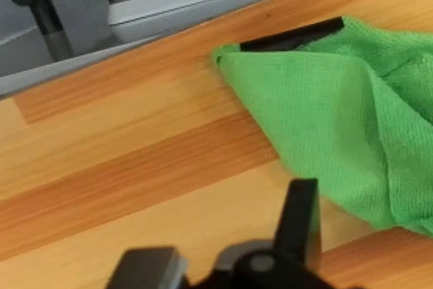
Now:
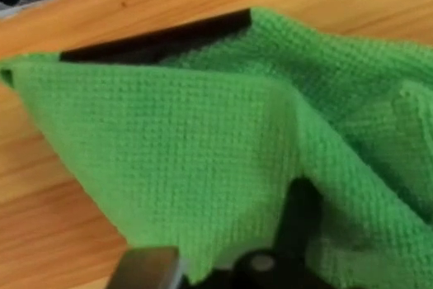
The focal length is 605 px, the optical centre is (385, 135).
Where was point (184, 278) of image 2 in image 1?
on the gripper
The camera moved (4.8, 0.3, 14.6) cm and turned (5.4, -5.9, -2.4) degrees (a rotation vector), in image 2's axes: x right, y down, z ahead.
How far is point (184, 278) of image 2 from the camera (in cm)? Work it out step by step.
Match in image 1: it moves with the camera, so can't triangulate
Depth ≈ 10.9 cm
